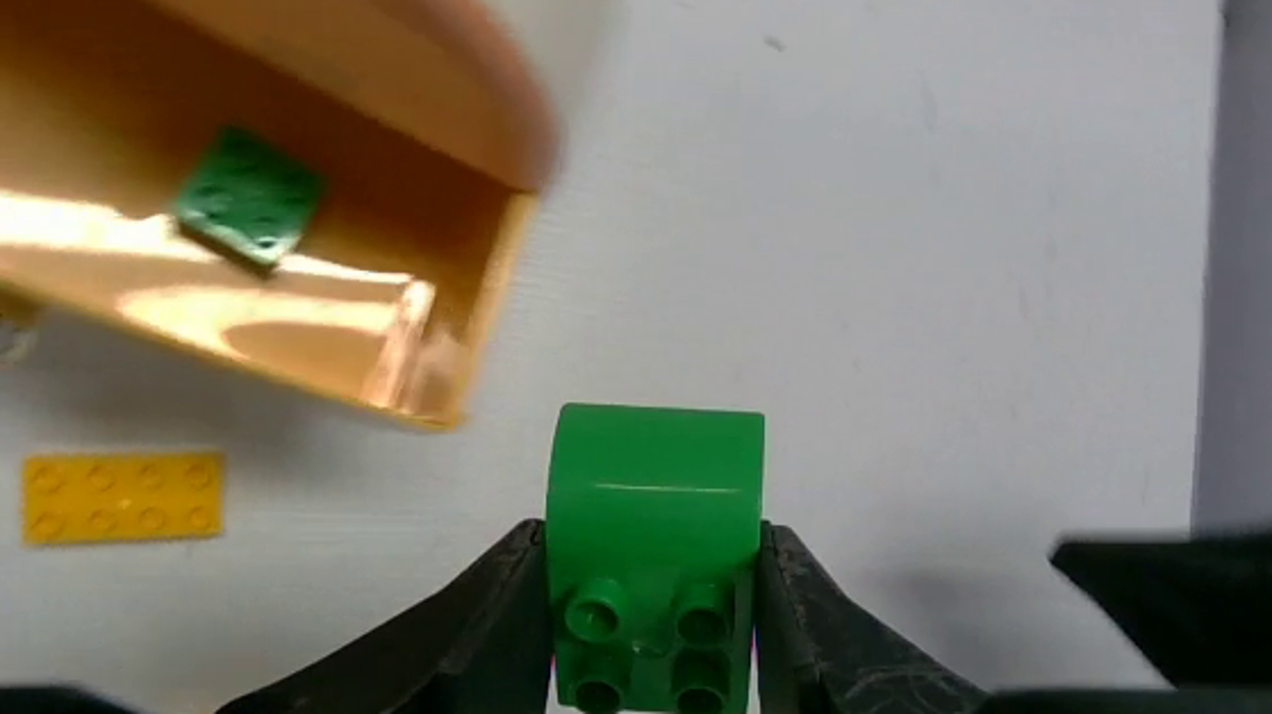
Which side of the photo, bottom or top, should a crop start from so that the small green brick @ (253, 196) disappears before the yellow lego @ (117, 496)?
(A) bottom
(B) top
(B) top
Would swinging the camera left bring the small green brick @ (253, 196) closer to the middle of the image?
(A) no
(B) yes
(B) yes
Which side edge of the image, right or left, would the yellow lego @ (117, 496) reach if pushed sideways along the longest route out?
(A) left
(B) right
(B) right
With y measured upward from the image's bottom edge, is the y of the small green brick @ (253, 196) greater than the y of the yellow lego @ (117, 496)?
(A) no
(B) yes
(B) yes
